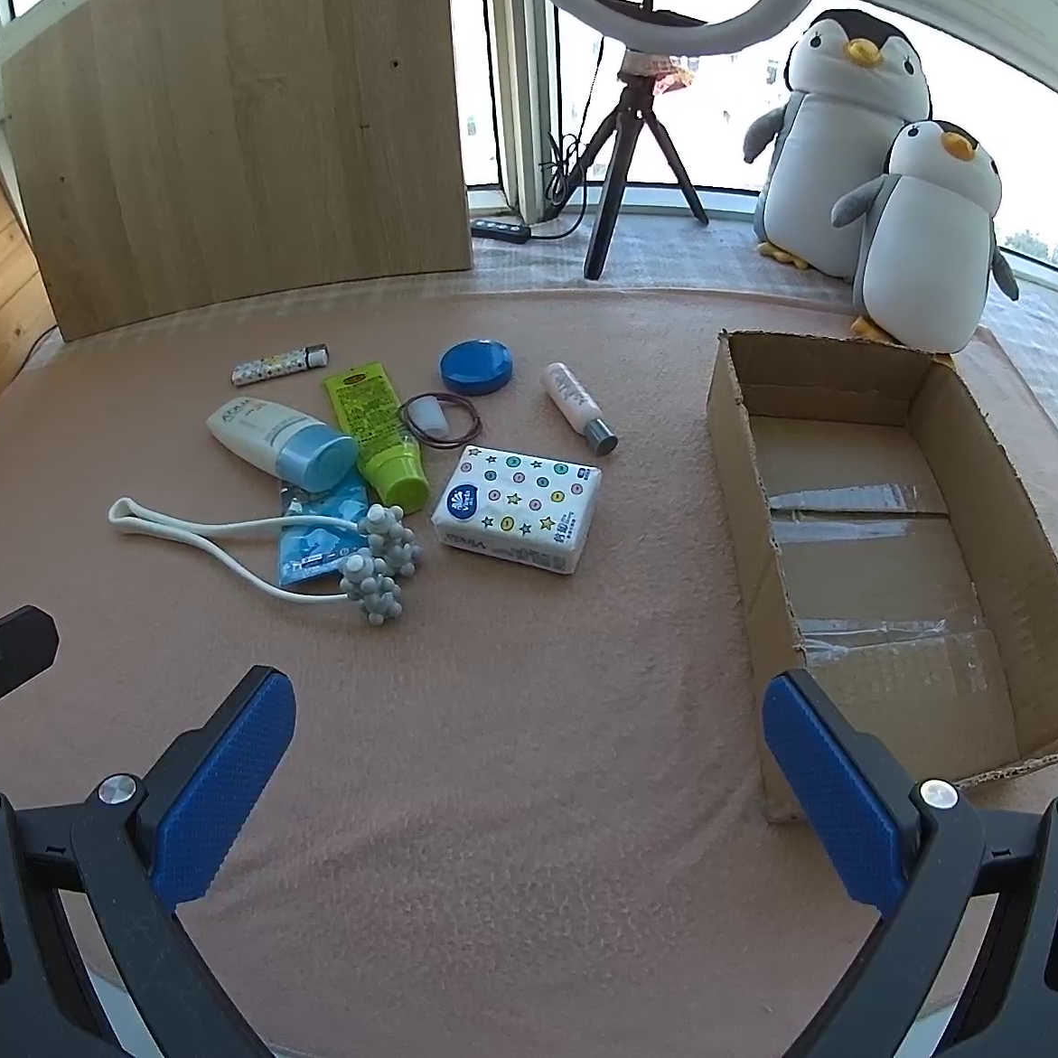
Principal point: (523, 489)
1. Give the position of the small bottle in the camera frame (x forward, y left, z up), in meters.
(0.335, -0.032, 0.063)
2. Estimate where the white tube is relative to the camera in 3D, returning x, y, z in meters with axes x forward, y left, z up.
(0.311, 0.150, 0.043)
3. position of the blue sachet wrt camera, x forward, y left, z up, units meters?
(0.296, 0.117, -0.016)
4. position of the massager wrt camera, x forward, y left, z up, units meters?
(0.254, 0.073, -0.035)
